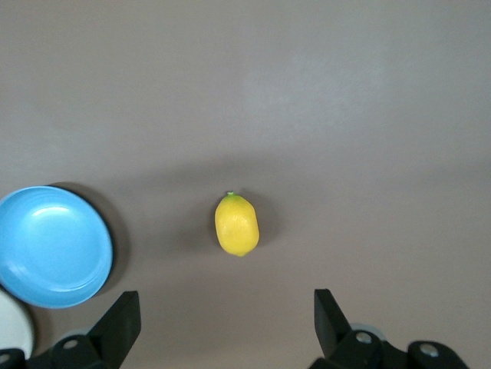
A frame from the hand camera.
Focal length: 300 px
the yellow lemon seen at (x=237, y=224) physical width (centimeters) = 6
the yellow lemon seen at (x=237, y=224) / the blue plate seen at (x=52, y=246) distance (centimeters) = 31
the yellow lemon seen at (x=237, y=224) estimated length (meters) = 0.09
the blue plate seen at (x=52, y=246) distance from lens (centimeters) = 46
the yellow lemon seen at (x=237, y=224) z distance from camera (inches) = 15
